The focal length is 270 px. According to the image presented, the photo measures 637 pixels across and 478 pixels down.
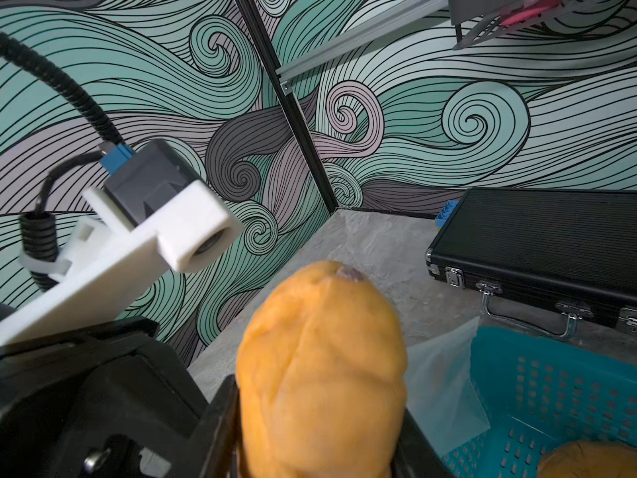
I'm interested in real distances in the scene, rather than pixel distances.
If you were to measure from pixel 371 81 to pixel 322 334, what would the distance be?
2.030 ft

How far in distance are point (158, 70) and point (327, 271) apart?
66.2 cm

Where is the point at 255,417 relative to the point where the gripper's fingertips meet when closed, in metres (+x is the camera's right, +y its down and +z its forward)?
(-0.013, -0.009, -0.030)

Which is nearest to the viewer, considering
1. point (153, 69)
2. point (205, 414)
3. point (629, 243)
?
point (205, 414)

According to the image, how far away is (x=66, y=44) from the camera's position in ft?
1.47

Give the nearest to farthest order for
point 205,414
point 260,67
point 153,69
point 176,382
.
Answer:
point 205,414 < point 176,382 < point 153,69 < point 260,67

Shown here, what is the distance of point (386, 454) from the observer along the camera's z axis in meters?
0.06

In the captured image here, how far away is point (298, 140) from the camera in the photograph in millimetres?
794

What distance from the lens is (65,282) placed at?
0.09 m

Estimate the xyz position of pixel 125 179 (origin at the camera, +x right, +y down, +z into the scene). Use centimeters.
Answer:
(-7.4, -2.1, 10.0)

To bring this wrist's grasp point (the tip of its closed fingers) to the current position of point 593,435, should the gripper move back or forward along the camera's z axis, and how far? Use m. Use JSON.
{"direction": "forward", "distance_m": 0.176}

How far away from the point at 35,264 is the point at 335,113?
673mm

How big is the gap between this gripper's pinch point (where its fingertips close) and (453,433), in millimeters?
329

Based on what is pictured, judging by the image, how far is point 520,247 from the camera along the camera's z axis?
1.367 ft

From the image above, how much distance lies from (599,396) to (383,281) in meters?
0.33

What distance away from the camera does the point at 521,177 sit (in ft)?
1.63

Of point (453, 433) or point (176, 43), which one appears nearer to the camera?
point (453, 433)

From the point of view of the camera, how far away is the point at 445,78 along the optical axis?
48.4cm

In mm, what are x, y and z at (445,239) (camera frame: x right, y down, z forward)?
(226, 0, 488)

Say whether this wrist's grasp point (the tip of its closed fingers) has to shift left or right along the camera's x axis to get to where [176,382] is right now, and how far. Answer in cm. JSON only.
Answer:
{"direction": "left", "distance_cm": 5.6}

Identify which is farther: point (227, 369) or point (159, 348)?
point (227, 369)

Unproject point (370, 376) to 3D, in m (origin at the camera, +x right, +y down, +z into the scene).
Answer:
(0.013, 0.031, 0.067)

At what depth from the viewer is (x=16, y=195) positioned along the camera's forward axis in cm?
43.4

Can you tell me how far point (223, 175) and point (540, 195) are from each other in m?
0.66

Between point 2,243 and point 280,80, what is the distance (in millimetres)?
635

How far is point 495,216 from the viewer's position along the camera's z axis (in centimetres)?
48.4

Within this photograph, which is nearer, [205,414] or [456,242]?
[205,414]
